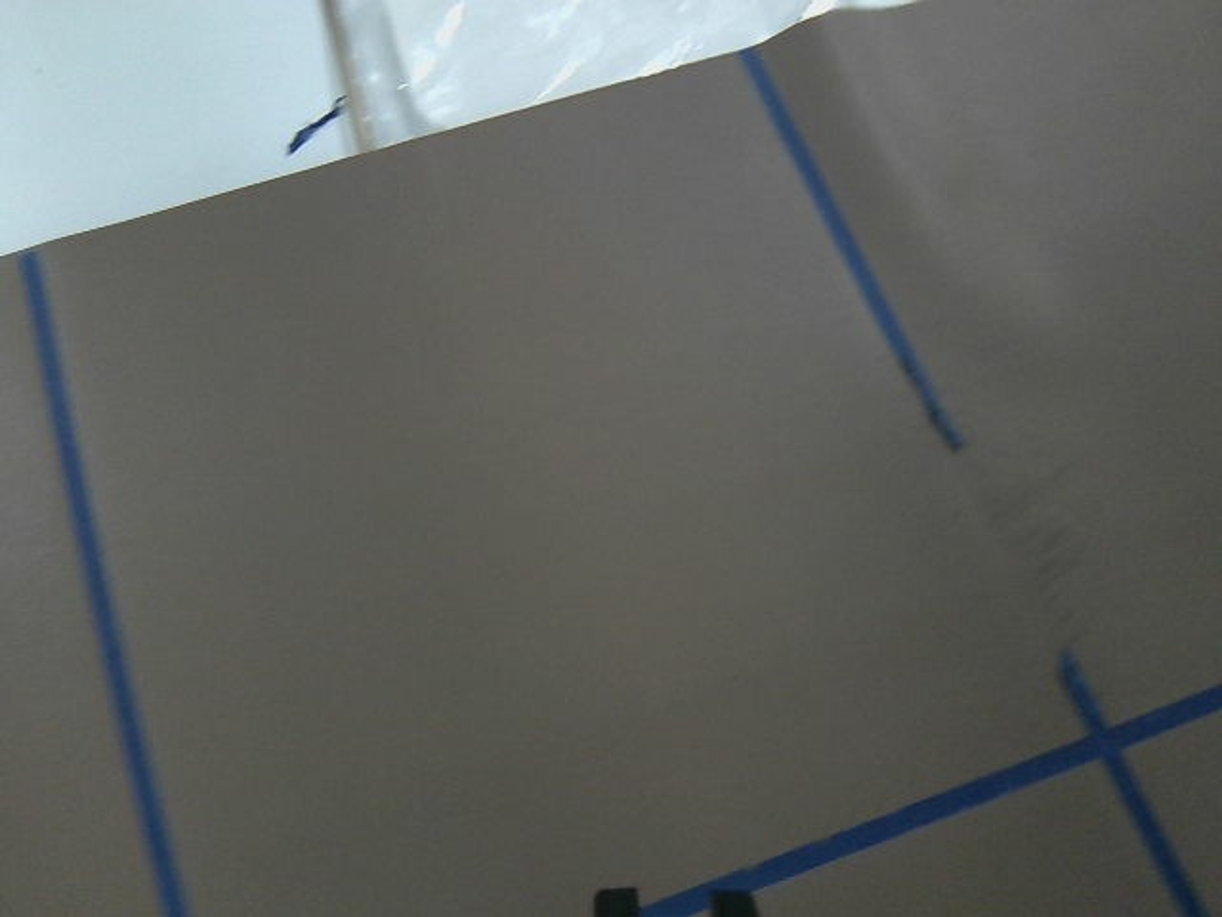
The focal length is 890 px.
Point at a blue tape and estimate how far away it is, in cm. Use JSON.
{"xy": [804, 157], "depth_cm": 45.7}
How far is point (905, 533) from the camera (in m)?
0.412
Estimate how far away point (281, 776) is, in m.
0.390
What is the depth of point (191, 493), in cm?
42.1
